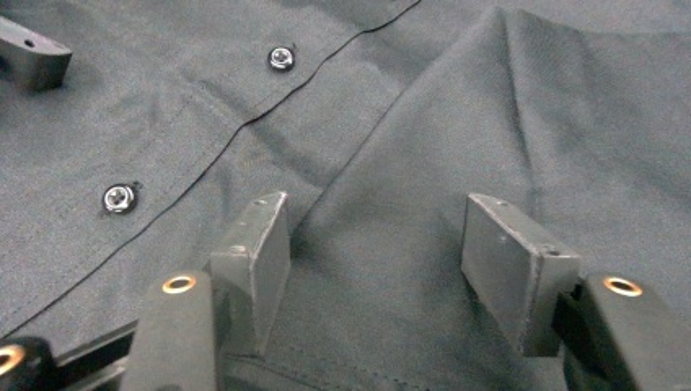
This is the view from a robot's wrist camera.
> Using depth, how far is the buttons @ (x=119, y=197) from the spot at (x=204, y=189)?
28 mm
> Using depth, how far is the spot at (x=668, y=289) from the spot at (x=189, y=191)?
149 mm
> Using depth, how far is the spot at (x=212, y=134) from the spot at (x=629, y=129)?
152 mm
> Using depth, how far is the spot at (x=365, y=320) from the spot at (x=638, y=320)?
63 mm
